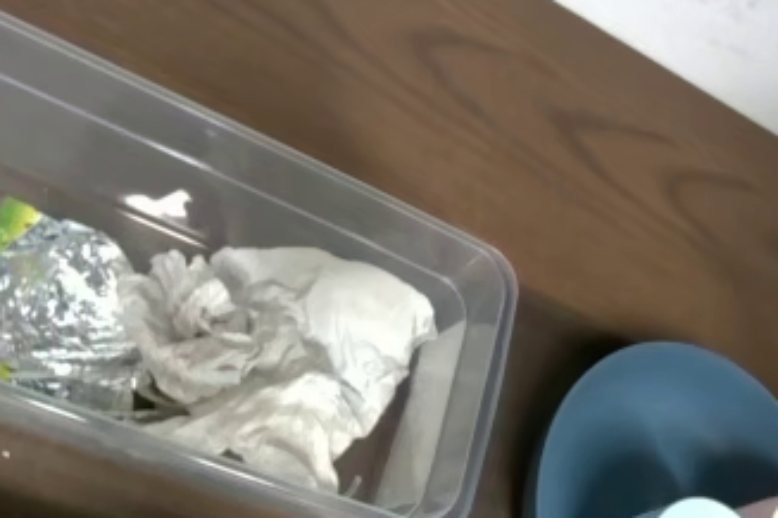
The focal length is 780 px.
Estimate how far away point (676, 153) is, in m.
0.56
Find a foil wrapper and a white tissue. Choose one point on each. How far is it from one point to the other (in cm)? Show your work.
Foil wrapper: pixel (60, 343), depth ~ 32.5 cm
White tissue: pixel (277, 331), depth ~ 35.4 cm
Gap in the image plane ~ 8.6 cm
Depth gap = 35.4 - 32.5 = 2.9 cm
Straight-line distance = sqrt(gap in the image plane**2 + depth gap**2) = sqrt(8.6**2 + 2.9**2) = 9.1 cm
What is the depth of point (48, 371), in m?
0.33
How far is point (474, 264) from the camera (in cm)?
34.8
